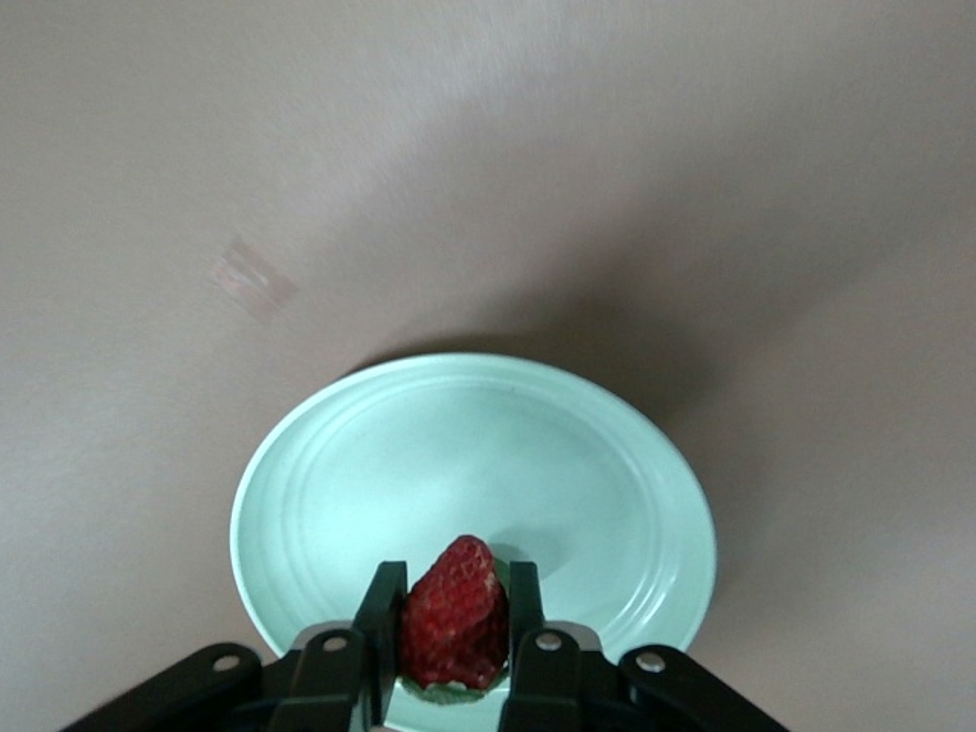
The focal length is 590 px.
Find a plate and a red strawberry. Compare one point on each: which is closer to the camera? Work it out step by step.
Plate: pixel (421, 450), depth ≈ 24.4 cm
Red strawberry: pixel (455, 610), depth ≈ 13.7 cm
Compare the depths: 13.7 < 24.4
Closer to the camera: red strawberry
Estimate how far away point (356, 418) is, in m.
0.236
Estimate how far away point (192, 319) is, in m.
0.231
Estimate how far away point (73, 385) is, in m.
0.245
